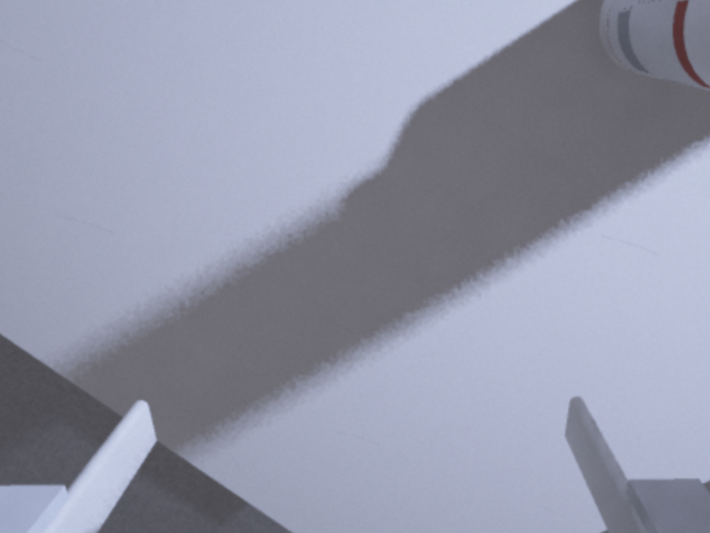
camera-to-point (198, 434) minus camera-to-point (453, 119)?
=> 17.1cm.
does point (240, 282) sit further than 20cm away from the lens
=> Yes.
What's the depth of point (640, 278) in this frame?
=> 34.6cm.
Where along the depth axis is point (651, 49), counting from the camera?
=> 21.5cm.
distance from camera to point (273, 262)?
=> 38.6cm.
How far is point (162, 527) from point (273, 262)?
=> 200.3cm.
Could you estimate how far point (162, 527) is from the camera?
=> 197.9cm.
